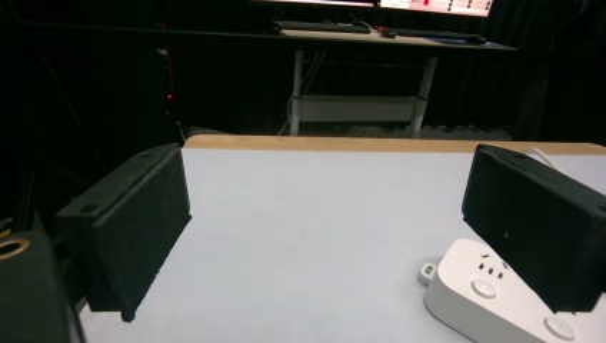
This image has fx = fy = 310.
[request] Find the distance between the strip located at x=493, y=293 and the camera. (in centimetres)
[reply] 20.2
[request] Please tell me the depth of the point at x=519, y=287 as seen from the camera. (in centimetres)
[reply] 20.9
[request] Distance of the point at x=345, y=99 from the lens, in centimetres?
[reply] 184.2
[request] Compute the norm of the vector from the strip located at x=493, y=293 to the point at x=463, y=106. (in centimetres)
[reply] 283.0
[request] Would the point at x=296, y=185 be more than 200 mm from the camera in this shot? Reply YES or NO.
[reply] YES
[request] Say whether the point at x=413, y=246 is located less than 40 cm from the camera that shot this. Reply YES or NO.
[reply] YES
